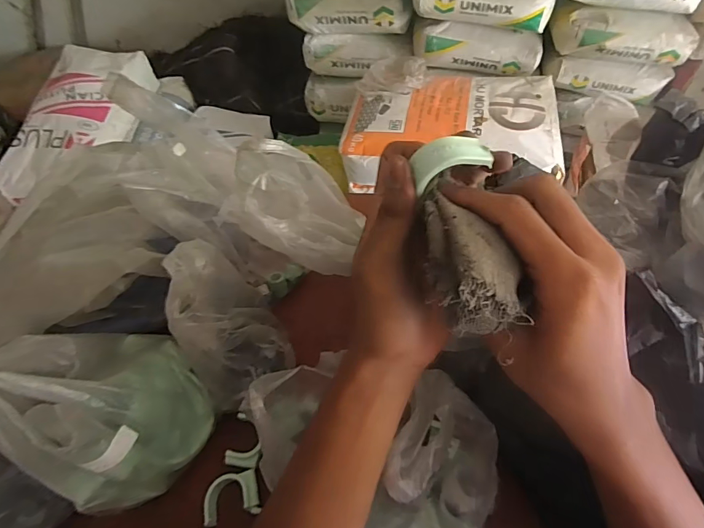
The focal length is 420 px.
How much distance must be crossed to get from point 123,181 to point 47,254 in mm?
103

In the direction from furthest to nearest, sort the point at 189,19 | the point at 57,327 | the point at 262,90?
the point at 189,19
the point at 262,90
the point at 57,327

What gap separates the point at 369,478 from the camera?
0.971 feet

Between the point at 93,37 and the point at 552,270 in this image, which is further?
the point at 93,37

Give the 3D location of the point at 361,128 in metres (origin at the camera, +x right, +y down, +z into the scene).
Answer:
(0.030, -0.344, 1.041)

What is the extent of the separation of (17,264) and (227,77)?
47.57 inches

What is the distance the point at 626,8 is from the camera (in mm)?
909

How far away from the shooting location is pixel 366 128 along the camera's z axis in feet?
3.374

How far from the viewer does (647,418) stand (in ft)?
0.714

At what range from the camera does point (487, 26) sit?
104.4 centimetres

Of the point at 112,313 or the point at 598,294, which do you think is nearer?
the point at 598,294

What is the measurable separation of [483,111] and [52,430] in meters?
0.946

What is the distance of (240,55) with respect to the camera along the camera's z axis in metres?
1.435

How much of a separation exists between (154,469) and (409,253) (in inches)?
12.90

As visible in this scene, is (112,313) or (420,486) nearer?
(420,486)

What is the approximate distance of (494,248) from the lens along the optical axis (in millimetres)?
189

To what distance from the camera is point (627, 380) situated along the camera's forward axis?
20.7 centimetres

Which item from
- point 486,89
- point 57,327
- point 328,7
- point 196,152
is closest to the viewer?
point 57,327

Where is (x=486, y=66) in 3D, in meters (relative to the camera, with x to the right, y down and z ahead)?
(0.383, -0.556, 1.104)

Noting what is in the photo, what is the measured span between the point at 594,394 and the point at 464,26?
1125 mm

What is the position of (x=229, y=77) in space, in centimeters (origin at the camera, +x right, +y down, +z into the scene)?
(-41.1, -65.1, 147.0)

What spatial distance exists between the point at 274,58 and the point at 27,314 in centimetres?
125.2

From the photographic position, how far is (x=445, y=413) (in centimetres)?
32.8
